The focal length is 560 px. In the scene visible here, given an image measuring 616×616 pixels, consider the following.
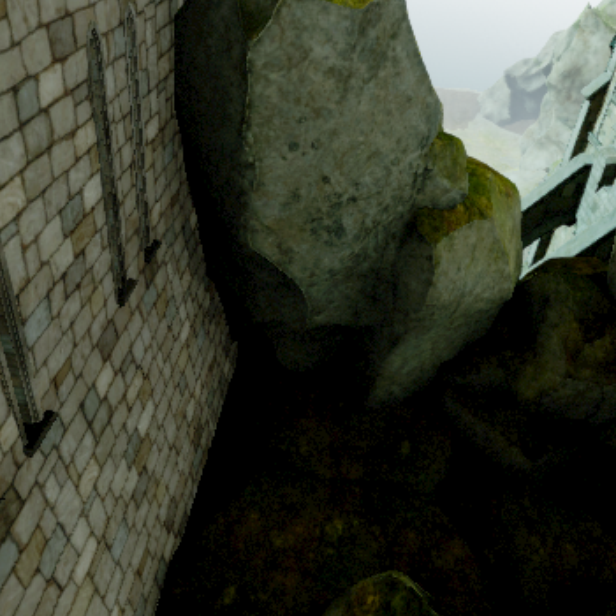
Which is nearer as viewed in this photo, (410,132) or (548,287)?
(410,132)

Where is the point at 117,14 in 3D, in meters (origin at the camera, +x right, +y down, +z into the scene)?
(-2.15, -3.32, 6.09)

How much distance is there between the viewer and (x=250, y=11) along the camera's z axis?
21.0ft

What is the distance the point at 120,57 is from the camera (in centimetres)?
645

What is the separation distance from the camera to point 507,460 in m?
11.2

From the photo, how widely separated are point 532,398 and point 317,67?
7928 millimetres

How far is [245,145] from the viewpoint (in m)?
7.20

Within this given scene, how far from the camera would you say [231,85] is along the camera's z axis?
6972 mm

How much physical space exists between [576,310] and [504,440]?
2896mm

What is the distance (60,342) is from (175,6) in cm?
495

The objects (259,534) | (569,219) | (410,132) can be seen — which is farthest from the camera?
(569,219)

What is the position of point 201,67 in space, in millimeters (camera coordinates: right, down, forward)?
(-1469, -3363, 7528)

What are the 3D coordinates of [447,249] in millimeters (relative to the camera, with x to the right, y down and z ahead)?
(2356, -1026, 9192)

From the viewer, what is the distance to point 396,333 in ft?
34.0

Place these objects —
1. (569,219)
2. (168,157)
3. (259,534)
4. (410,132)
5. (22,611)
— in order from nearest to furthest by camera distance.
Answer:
(22,611) < (410,132) < (168,157) < (259,534) < (569,219)

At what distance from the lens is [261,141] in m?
7.20

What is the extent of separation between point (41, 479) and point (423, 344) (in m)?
6.76

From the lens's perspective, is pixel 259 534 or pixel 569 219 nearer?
pixel 259 534

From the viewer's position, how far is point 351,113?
288 inches

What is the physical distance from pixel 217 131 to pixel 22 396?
3.99 metres

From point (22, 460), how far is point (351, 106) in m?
5.47

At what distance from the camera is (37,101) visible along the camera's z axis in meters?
5.01
